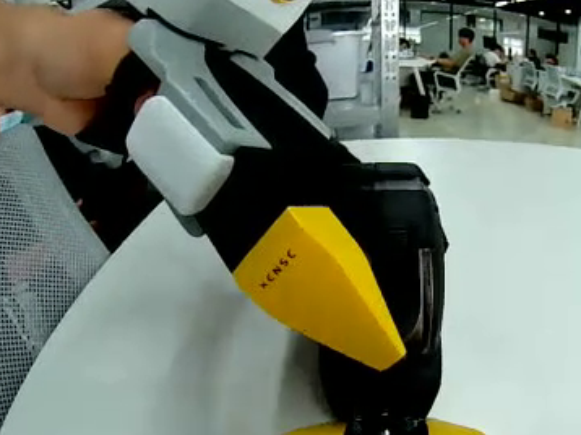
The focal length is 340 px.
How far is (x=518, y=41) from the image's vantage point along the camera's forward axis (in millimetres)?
4308

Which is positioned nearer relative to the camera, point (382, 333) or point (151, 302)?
point (382, 333)

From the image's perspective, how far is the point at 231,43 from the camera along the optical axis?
0.123 m

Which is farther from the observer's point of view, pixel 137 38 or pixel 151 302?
pixel 151 302

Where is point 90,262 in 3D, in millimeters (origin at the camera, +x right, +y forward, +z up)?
(-194, 286, -35)

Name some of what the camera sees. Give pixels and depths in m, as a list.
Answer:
- case [391, 276]: 0.101 m
- blade [385, 430]: 0.103 m

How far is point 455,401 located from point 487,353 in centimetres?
3.4

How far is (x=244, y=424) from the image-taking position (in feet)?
0.429

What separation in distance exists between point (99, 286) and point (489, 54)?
5904mm

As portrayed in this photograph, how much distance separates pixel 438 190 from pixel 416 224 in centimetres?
22.7

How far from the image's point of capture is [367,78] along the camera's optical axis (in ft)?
3.647

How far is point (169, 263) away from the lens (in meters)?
0.263

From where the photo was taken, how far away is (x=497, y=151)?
1.290 ft

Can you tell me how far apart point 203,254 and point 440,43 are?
6034 millimetres

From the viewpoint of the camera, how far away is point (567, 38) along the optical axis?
387.0 centimetres

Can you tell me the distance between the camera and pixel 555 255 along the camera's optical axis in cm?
18.6

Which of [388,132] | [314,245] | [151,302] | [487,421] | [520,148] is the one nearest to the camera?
[314,245]

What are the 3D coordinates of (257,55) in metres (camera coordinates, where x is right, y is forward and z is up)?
(-0.019, 0.147, 0.074)
